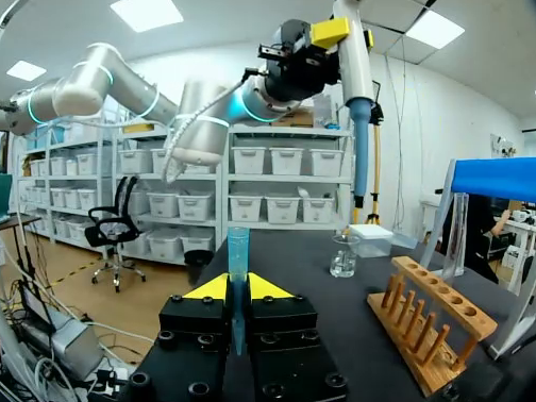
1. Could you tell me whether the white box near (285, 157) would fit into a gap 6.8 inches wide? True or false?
false
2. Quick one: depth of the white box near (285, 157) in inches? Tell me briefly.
Somewhere near 73.5 inches.
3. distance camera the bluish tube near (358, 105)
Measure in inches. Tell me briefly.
It's 5.9 inches away.
